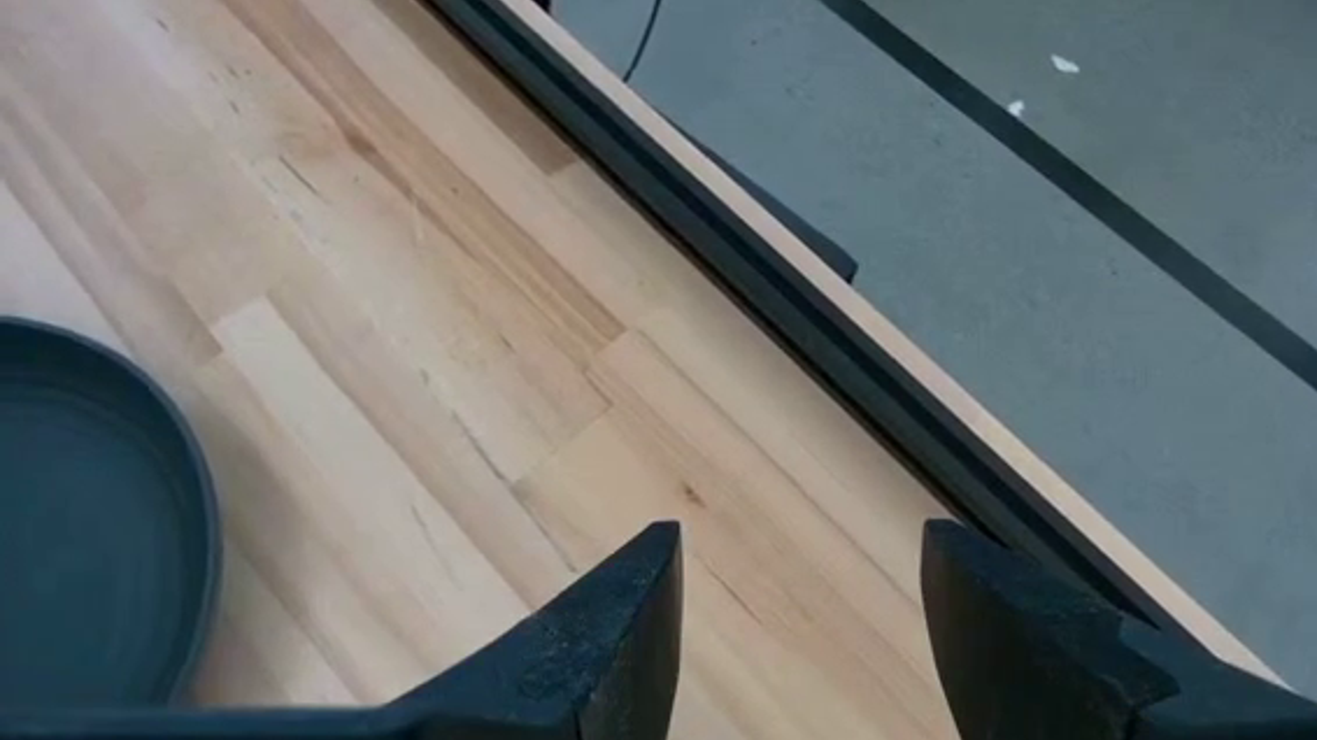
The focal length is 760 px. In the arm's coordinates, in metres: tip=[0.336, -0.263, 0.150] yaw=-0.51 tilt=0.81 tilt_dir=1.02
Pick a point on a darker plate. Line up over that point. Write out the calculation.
Darker plate: at (110, 543)
Where the gripper would land: (748, 678)
Gap right in the picture ~ -0.209 m
Gap up in the picture ~ 0.037 m
Picture right, in the arm's axes = (cos(yaw), sin(yaw)) = (cos(-0.51), sin(-0.51)) = (0.873, -0.488)
Picture up, in the arm's axes = (-sin(yaw), cos(yaw)) = (0.488, 0.873)
Move = gap right * picture right + gap up * picture up = -0.209 * (0.873, -0.488) + 0.037 * (0.488, 0.873) = (-0.164, 0.134) m
Goal = tip + move = (0.336, -0.263) + (-0.164, 0.134) = (0.172, -0.129) m
Distance to move = sqrt((-0.164)**2 + 0.134**2) = 0.212 m
Lined up already (within 0.02 m)? 0.212 >= 0.02, so no
